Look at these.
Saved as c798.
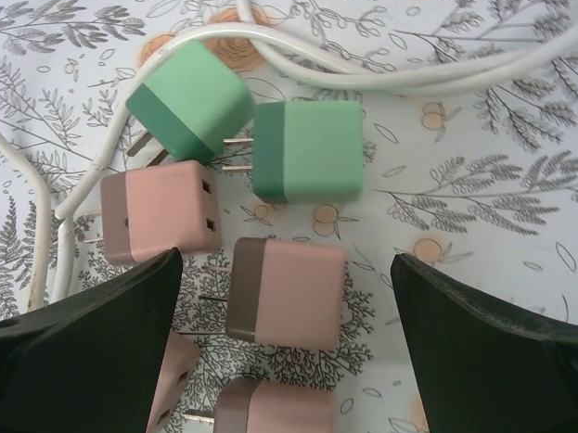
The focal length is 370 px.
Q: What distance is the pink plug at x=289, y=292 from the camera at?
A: 14.0 centimetres
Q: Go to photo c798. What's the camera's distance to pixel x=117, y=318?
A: 9.6 centimetres
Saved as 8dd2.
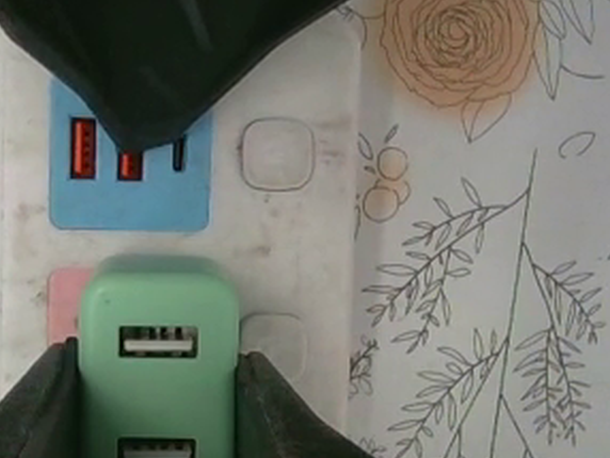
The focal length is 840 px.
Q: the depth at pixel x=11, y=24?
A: 10.8 centimetres
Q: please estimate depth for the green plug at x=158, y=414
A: 12.9 centimetres
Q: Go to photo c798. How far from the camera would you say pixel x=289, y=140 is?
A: 14.9 centimetres
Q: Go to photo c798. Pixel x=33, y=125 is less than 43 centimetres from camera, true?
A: yep
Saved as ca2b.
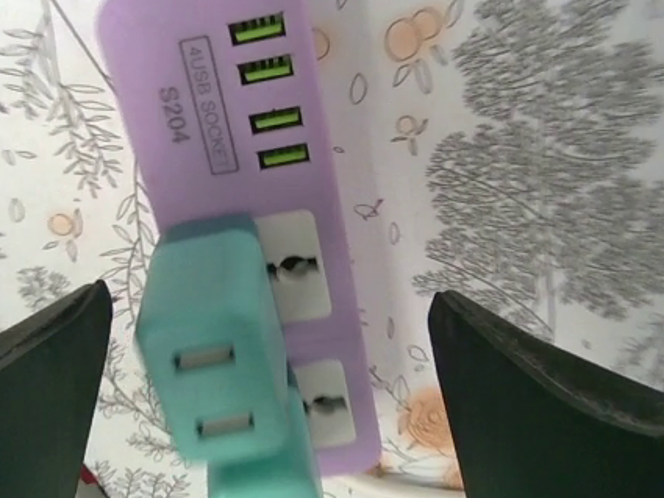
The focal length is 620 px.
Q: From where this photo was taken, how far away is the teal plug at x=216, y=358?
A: 12.2 centimetres
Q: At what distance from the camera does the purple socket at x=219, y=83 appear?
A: 14.1 centimetres
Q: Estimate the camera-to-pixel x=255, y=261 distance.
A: 14.1 centimetres
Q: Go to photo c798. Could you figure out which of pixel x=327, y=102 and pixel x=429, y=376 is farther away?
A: pixel x=327, y=102
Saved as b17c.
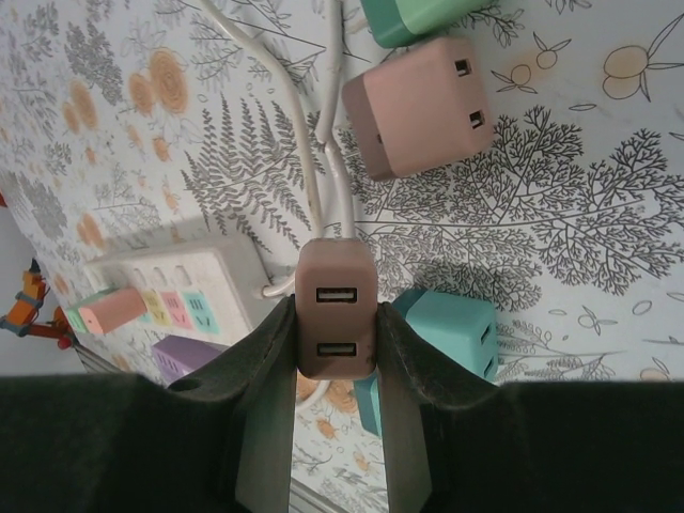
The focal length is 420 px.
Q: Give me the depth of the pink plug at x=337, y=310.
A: 13.1 centimetres
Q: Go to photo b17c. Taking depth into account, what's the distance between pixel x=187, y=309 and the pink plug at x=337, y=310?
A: 23.6 centimetres
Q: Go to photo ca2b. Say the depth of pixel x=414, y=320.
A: 21.5 centimetres
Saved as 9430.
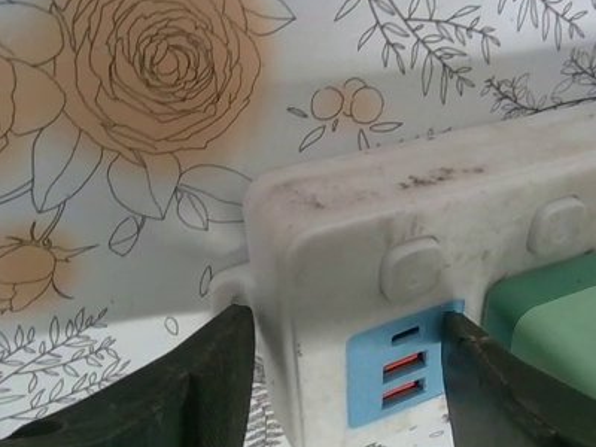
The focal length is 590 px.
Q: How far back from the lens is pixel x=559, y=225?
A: 13.9 centimetres
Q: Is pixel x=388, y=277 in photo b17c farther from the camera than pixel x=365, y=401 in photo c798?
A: yep
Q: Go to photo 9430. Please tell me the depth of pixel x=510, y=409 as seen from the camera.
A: 8.2 centimetres
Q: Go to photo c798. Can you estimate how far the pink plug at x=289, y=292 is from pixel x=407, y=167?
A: 8.0 centimetres
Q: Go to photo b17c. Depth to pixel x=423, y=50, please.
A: 13.6 centimetres
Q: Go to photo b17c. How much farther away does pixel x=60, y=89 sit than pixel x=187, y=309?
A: 5.3 centimetres
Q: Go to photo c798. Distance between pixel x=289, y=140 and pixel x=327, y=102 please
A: 2.2 centimetres
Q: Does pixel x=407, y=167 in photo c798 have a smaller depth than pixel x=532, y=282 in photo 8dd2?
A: yep
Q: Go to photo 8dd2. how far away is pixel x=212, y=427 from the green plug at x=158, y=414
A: 0.9 centimetres
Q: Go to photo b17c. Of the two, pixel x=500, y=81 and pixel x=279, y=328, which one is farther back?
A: pixel x=500, y=81
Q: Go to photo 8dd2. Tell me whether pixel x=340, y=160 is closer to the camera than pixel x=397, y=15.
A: yep
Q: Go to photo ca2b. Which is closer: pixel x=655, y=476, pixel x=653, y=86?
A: pixel x=655, y=476
